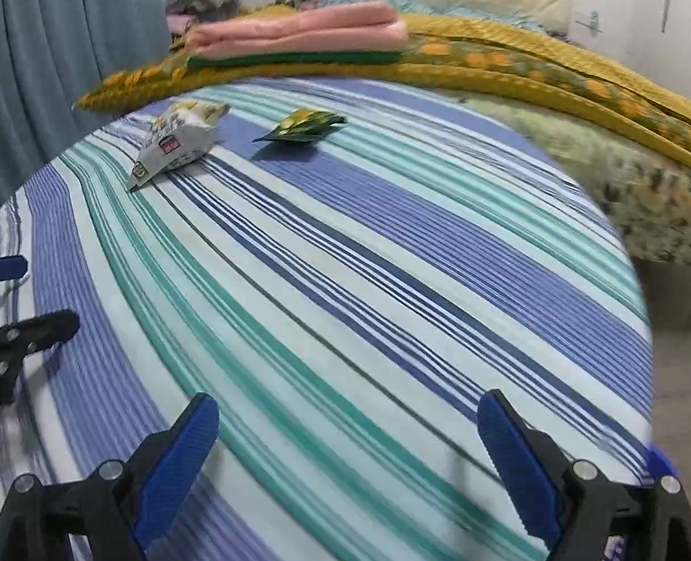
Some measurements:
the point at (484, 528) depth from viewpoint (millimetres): 97
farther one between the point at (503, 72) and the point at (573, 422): point at (503, 72)
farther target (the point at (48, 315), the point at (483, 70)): point at (483, 70)
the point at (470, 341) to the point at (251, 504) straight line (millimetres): 119
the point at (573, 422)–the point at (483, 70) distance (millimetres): 521
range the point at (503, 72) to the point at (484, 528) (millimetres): 580
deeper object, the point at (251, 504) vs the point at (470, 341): point at (470, 341)
